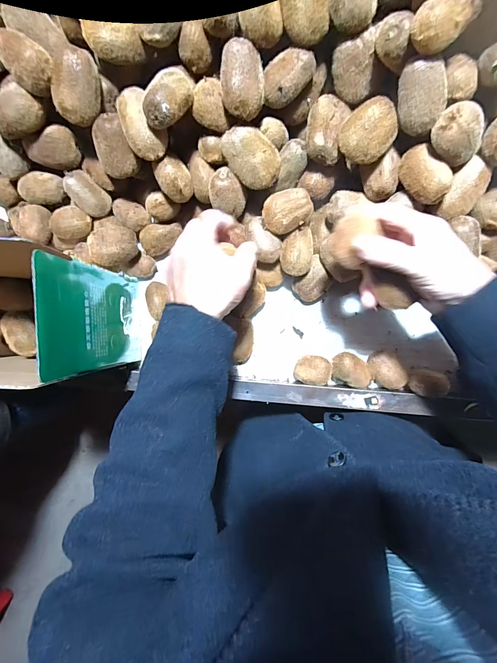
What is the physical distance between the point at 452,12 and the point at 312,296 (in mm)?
305

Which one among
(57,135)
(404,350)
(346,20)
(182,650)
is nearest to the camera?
(182,650)

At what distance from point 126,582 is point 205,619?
8.7cm

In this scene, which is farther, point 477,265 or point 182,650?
point 477,265

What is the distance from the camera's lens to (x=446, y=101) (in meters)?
0.329

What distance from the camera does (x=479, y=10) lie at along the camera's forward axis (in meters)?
0.292

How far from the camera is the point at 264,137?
37.9cm

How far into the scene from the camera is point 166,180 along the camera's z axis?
0.394 metres

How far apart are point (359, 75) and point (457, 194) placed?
17.3cm

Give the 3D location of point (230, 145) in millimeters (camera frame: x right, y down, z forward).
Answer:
(-21, -218, 375)

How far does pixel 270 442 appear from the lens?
1.608 ft

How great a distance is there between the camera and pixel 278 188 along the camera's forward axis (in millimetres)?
418

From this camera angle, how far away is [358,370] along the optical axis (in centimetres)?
45.3

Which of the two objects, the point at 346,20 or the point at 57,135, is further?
the point at 57,135

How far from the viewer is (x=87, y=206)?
0.443 m

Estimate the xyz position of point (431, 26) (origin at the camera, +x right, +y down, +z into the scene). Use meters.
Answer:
(0.161, -0.268, 0.282)

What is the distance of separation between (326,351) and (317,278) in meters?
0.114

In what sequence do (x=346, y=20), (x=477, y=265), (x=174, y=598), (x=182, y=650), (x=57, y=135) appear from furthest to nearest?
(x=57, y=135) → (x=346, y=20) → (x=477, y=265) → (x=174, y=598) → (x=182, y=650)

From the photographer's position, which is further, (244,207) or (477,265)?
(244,207)

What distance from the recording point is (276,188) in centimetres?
41.8

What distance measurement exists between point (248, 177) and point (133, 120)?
0.142m

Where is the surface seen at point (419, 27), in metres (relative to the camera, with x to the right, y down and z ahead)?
(0.154, -0.273, 0.287)

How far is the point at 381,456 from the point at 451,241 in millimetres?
235
